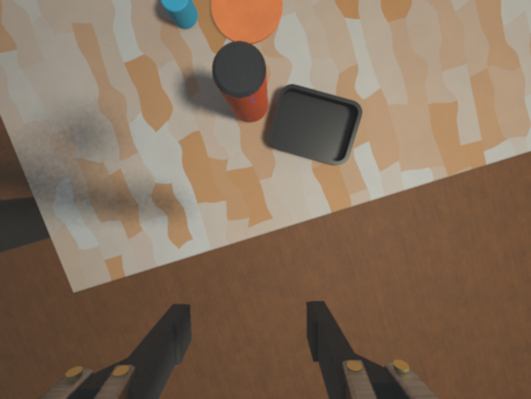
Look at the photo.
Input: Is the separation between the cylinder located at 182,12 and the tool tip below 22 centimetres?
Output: No.
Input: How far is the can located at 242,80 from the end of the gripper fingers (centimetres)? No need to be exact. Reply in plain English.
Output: Straight-line range from the fingertips to the can located at 242,80: 21 centimetres.
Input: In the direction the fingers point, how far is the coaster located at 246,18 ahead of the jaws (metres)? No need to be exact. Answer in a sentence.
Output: Ignoring sideways offset, the coaster located at 246,18 is ahead of the fingertips along the tool axis by 0.25 metres.
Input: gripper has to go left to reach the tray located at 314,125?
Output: No.
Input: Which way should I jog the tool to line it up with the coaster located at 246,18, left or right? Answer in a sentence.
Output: Relative to my fingers, the coaster located at 246,18 is on my left.
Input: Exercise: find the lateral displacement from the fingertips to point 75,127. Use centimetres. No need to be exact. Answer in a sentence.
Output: The lateral shift required before the jaws line up with point 75,127 is 28 centimetres to the left.
